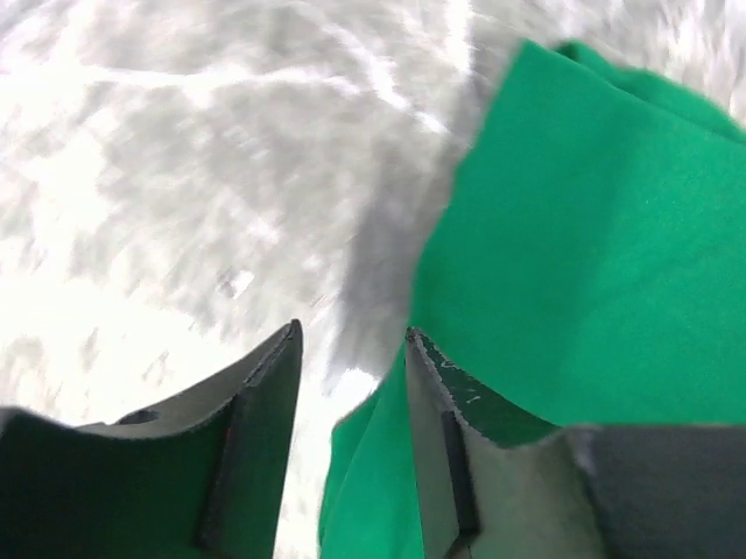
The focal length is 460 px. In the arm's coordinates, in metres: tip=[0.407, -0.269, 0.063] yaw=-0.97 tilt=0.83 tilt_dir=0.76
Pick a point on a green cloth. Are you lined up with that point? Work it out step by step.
Green cloth: at (578, 282)
Spot straight below the gripper: (377, 316)
Gap right in the picture: about 0.077 m
Gap up in the picture: about 0.017 m
Picture right, in the arm's axes = (cos(yaw), sin(yaw)) = (cos(-0.97), sin(-0.97)) = (0.565, -0.825)
Picture up, in the arm's axes = (-sin(yaw), cos(yaw)) = (0.825, 0.565)
Move = gap right * picture right + gap up * picture up = 0.077 * (0.565, -0.825) + 0.017 * (0.825, 0.565) = (0.058, -0.054) m
New position = tip + move = (0.407, -0.269) + (0.058, -0.054) = (0.465, -0.323) m
Length of the move = sqrt(0.058^2 + (-0.054)^2) = 0.079 m
Lined up (within 0.02 m)? 0.079 >= 0.02, so no
